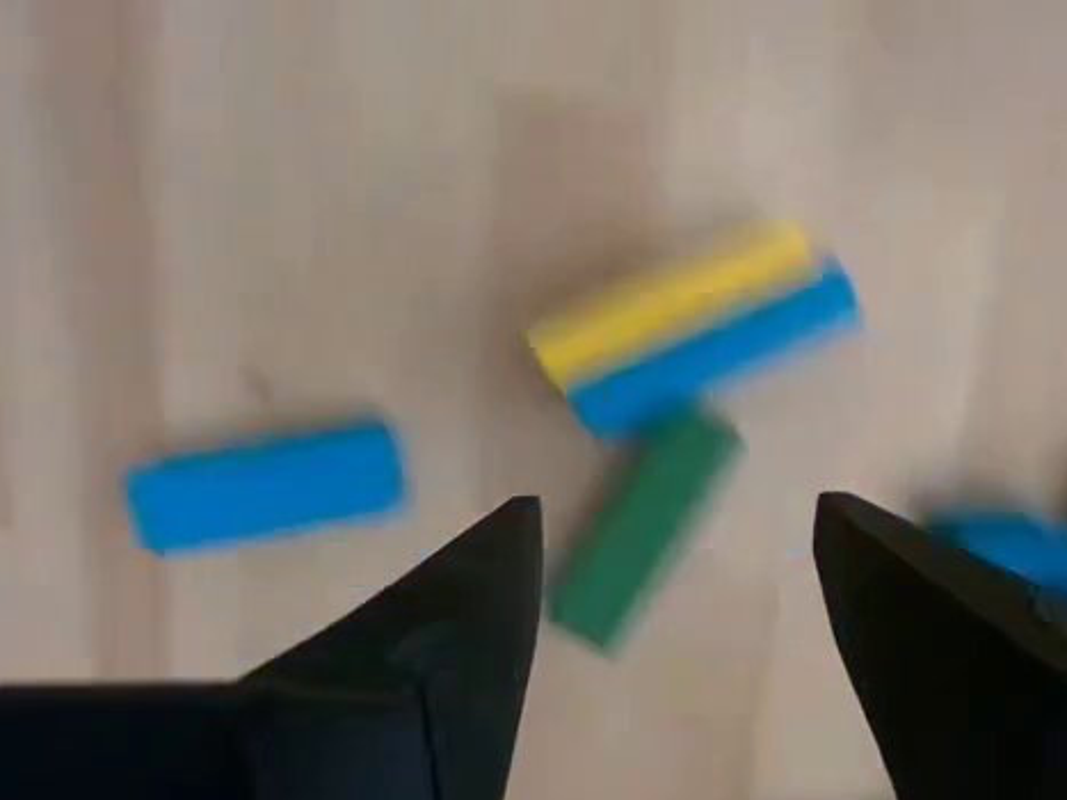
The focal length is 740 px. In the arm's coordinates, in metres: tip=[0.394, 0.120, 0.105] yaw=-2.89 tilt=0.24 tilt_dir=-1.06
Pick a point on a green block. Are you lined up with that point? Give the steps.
Green block: at (640, 524)
Spot straight below the gripper: (661, 433)
Gap right in the image ≈ -0.006 m
Gap up in the image ≈ -0.026 m
Image right, in the arm's axes = (cos(yaw), sin(yaw)) = (cos(-2.89), sin(-2.89)) = (-0.969, -0.249)
Image up, in the arm's axes = (-sin(yaw), cos(yaw)) = (0.249, -0.969)
Move = gap right * image right + gap up * image up = -0.006 * (-0.969, -0.249) + (-0.026) * (0.249, -0.969) = (-0.001, 0.027) m
Target = tip + move = (0.394, 0.120) + (-0.001, 0.027) = (0.393, 0.147) m
Length of the move = sqrt((-0.001)^2 + 0.027^2) = 0.027 m
Lined up (within 0.02 m)? 0.027 >= 0.02, so no
